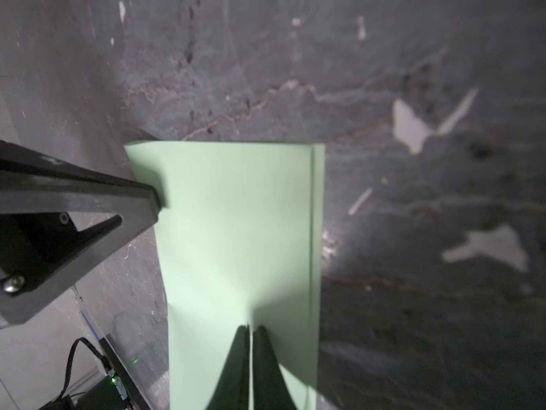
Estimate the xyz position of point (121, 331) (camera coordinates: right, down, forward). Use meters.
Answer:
(-0.199, 0.155, 0.285)

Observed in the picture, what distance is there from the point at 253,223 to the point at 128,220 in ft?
0.208

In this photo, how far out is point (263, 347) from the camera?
0.078 meters

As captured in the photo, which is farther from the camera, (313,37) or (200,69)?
(200,69)

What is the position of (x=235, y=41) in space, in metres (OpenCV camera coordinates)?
(-0.010, -0.041, 0.061)

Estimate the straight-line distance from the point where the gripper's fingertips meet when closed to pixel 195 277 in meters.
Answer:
0.039

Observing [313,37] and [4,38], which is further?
[4,38]

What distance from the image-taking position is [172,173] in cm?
9.7

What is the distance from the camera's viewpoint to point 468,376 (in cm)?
5.3

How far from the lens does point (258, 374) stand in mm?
67

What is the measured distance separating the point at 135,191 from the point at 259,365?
0.270ft

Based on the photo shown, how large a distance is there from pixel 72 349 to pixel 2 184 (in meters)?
0.474

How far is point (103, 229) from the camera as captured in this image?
0.337 ft

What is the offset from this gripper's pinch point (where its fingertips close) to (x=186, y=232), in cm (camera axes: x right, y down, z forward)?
(-3.2, -3.8, 1.2)

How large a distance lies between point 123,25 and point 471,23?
112 millimetres

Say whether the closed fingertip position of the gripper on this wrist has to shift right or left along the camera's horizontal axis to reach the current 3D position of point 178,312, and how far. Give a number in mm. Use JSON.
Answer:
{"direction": "left", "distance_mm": 49}

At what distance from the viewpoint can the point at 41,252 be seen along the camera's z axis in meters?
0.103

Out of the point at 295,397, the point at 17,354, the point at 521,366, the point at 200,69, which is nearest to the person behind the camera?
the point at 521,366

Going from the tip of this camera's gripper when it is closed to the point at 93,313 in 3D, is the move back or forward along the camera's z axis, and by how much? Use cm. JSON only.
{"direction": "forward", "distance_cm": 32.3}

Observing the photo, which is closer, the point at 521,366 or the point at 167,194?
the point at 521,366

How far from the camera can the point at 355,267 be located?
0.200ft

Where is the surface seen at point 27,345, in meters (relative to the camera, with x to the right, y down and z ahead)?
(-0.590, 0.317, 0.497)

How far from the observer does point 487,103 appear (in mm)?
39

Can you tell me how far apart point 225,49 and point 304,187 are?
0.043m

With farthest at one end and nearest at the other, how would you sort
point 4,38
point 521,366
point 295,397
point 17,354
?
point 17,354, point 4,38, point 295,397, point 521,366

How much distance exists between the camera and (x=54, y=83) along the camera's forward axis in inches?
6.31

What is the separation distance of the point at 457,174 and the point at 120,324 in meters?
0.361
